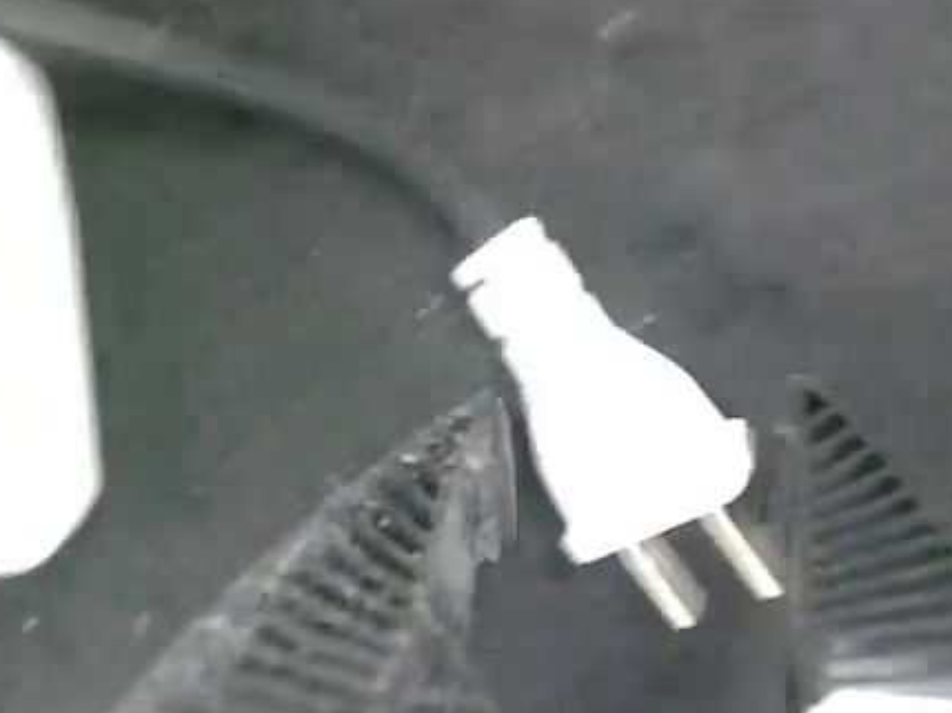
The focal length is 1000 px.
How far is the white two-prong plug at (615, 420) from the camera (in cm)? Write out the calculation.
Physical span: about 2.2 cm
Edges: (533, 454), (699, 387)
Span in pixels = sqrt((699 - 533)^2 + (454 - 387)^2) = 179 px
Distance from the camera = focal length * physical span / span in pixels = 1000 * 2.2 / 179 = 12.3 cm
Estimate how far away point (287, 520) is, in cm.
11.8
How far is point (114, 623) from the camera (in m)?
0.114
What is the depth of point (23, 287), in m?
0.102
